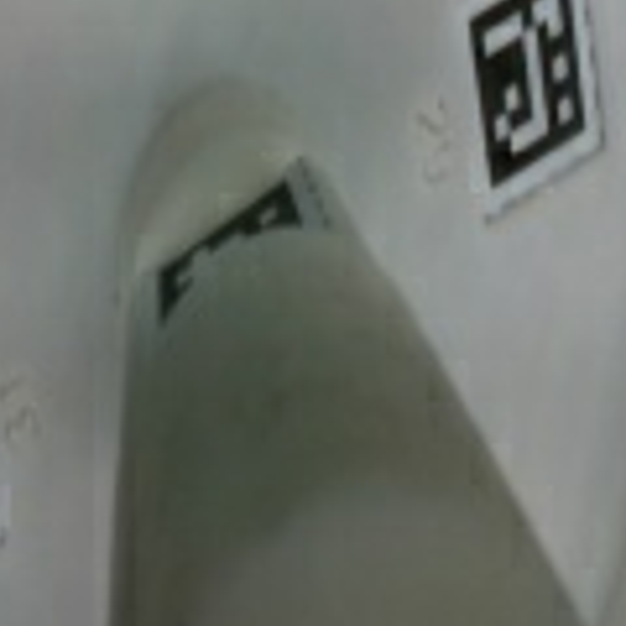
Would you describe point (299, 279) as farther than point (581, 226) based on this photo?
No

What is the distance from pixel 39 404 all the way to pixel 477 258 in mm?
88

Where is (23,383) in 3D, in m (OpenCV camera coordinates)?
(-0.055, 0.008, 0.152)

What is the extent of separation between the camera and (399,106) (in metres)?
0.16

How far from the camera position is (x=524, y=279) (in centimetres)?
17.2

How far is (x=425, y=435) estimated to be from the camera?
7.2 cm

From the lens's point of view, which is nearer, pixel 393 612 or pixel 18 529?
pixel 393 612

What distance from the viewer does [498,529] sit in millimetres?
69

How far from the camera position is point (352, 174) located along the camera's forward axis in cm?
16.0

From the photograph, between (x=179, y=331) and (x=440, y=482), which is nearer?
(x=440, y=482)

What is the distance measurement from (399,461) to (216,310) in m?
0.03

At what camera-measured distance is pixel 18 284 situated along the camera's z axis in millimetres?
148

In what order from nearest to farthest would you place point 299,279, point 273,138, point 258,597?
point 258,597 < point 299,279 < point 273,138

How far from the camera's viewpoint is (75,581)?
0.16 m

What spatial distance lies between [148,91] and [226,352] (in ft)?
0.23

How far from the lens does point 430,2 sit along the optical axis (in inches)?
6.20

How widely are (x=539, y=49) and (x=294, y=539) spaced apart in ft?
0.38

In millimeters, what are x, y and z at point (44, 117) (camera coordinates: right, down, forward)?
(-48, -20, 144)

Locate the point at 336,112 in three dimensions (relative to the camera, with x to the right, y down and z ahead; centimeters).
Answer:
(0.4, -2.2, 15.7)

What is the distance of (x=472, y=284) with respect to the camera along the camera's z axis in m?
0.17

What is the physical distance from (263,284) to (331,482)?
29mm

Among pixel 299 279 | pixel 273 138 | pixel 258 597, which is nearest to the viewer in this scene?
pixel 258 597
